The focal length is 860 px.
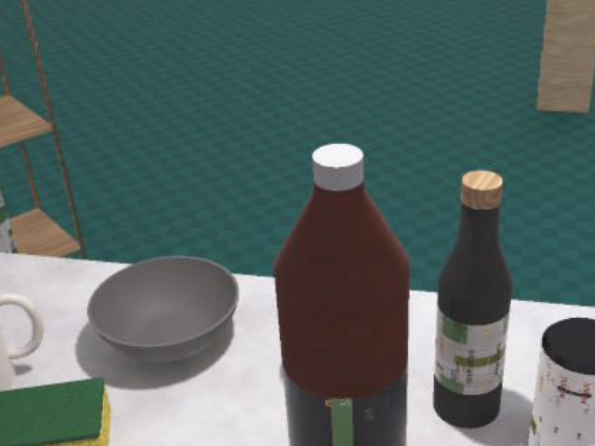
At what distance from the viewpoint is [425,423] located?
74.2 centimetres

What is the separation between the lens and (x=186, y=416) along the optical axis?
2.524ft

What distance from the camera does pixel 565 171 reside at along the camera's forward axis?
2.50 m

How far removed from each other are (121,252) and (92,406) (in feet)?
5.12

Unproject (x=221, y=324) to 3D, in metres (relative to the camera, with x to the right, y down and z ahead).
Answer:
(-0.071, 0.095, 0.804)

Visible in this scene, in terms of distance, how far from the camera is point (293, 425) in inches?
23.65

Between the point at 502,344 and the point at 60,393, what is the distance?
1.247 ft

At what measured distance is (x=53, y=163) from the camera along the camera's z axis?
8.929 feet

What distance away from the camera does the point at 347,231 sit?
512mm

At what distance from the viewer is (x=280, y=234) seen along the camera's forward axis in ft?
7.54

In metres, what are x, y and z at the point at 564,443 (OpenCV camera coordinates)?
(0.209, 0.173, 0.656)

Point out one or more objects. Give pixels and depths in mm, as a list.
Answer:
- sponge (39, 431): 712 mm
- bottle (473, 311): 666 mm

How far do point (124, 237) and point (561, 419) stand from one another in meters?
1.81

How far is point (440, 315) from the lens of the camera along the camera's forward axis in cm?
69.4

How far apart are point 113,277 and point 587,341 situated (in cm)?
47.2
